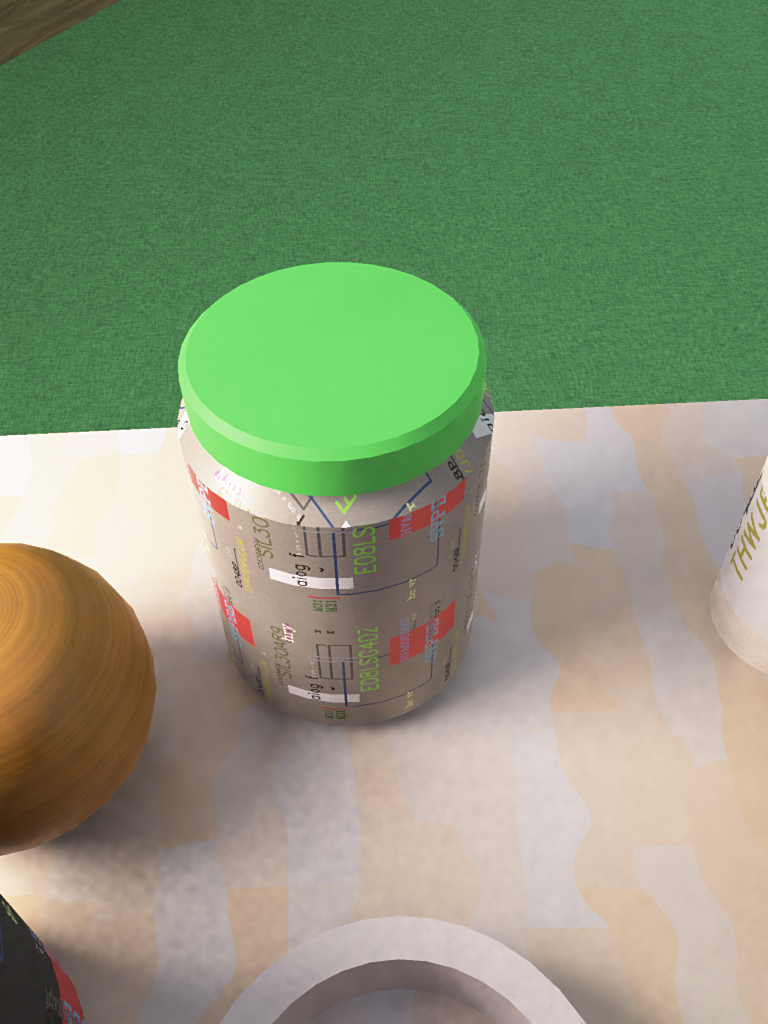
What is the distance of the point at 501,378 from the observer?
5.776ft

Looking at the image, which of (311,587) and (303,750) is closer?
(311,587)

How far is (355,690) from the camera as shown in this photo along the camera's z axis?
0.266 m

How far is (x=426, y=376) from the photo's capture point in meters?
0.217

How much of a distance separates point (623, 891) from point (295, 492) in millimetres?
142

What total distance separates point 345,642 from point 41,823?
0.086 meters

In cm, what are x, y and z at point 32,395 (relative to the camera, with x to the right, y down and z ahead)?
(-64.7, -21.5, 174.1)

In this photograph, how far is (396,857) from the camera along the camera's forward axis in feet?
0.854

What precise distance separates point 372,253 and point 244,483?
1.903 meters

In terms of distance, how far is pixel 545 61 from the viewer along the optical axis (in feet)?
8.753

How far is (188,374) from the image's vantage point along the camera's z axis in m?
0.218

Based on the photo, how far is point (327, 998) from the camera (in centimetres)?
22.8

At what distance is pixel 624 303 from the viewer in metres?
1.911

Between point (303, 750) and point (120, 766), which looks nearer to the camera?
point (120, 766)

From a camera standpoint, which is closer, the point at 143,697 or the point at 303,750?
the point at 143,697

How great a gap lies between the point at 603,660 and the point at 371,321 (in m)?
0.139

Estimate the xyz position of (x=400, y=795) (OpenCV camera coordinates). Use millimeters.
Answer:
(5, 82, 272)

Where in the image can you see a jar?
(339, 484)
